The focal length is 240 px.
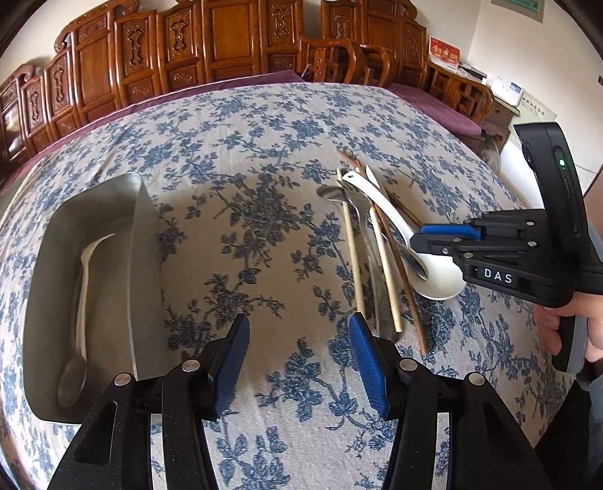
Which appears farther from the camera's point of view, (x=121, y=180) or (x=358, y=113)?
(x=358, y=113)

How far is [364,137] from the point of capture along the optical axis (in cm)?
34.7

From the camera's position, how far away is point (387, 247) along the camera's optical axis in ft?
0.668

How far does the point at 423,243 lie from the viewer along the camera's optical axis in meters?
0.188

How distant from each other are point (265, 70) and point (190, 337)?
1221 millimetres

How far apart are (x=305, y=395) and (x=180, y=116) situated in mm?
481

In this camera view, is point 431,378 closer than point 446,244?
Yes

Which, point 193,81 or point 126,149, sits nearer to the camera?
point 126,149

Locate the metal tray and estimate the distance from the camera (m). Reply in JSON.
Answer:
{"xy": [144, 242], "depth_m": 0.158}

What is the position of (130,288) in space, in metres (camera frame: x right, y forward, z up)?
(-0.099, 0.112, -0.024)

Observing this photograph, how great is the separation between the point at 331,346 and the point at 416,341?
68 millimetres

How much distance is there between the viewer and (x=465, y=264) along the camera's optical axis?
128mm

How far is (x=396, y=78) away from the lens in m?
1.106

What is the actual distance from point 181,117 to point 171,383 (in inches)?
18.34

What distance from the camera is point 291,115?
376 mm

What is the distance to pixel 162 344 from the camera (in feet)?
0.439

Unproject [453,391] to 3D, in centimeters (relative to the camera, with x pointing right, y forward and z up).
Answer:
(5.3, 6.0, -5.0)

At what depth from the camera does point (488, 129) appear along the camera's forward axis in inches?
38.54
